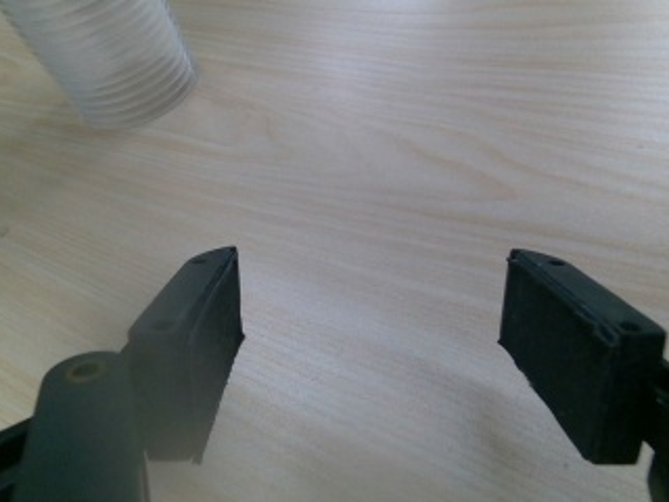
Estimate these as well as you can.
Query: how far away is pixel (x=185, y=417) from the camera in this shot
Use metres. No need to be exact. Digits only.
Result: 0.07
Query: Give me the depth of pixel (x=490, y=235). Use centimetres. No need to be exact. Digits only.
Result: 16
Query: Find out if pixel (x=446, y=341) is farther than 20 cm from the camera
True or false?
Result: false
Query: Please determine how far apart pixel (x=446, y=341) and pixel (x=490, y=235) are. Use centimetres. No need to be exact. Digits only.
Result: 4
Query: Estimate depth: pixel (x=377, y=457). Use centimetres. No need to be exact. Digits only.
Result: 13
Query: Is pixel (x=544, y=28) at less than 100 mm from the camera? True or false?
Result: false
